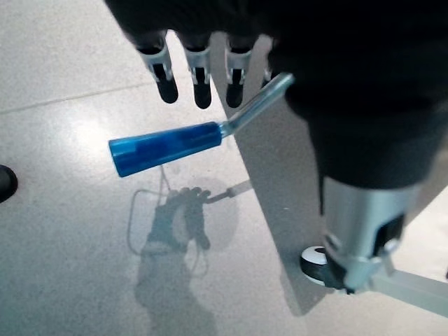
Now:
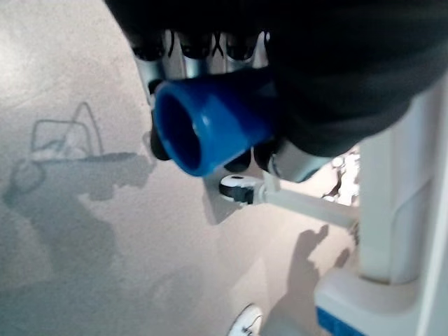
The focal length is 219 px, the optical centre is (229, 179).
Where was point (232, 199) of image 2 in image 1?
[322, 283]
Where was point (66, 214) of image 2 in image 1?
[132, 297]
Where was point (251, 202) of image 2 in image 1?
[352, 290]
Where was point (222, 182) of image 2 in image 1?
[303, 256]
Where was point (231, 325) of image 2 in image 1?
out of view
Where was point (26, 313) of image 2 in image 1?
out of view
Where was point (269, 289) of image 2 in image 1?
out of view
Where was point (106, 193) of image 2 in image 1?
[173, 272]
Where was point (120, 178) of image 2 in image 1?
[188, 255]
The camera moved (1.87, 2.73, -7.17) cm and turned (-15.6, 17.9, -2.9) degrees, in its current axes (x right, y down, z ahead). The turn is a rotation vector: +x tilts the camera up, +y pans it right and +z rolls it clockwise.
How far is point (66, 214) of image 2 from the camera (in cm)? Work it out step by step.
Match in image 1: (132, 297)
Lens distortion: small
Without the rotation = (132, 297) rotated by (15.6, -17.9, 2.9) degrees = (46, 237)
Shift in y = 237 - 214 = 23 px
Pixels from centre = 237 - 179 = 58 px
Depth = (focal length * move down - pixels from centre * move ahead) / shift = (219 * 2.73 - 58 * (-7.17)) / 23 = (597.87 - (-415.86)) / 23 = 1013.73 / 23 = 44.1 cm
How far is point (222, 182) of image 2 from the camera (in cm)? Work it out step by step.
Match in image 1: (303, 256)
Lens distortion: small
Without the rotation = (303, 256) rotated by (15.6, -17.9, 2.9) degrees = (228, 193)
Shift in y = 193 - 182 = 11 px
Pixels from centre = 193 - 179 = 14 px
Depth = (focal length * move down - pixels from centre * move ahead) / shift = (219 * 2.73 - 14 * (-7.17)) / 11 = (597.87 - (-100.38)) / 11 = 698.25 / 11 = 63.5 cm
